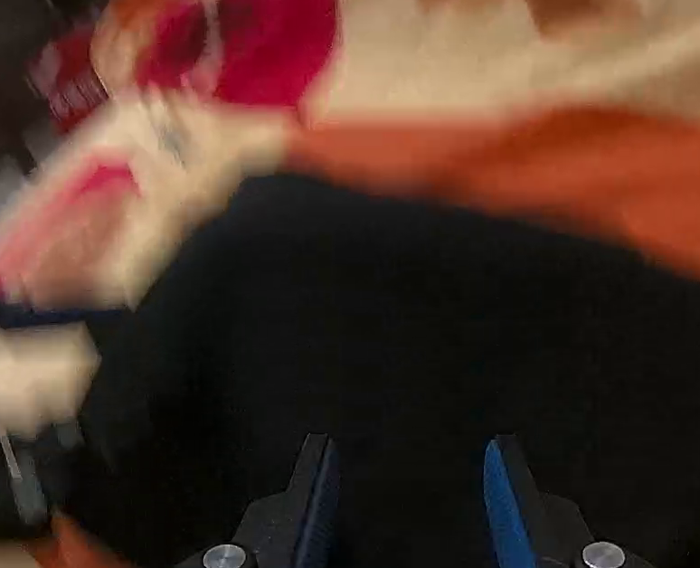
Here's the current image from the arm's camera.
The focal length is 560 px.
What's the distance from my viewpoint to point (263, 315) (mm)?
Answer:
172 mm
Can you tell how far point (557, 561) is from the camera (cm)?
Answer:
7.2 cm
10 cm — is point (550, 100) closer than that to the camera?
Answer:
no
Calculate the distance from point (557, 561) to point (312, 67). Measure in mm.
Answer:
354 mm
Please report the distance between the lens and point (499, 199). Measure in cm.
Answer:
23.9 cm
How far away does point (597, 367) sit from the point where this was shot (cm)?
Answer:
13.7 cm
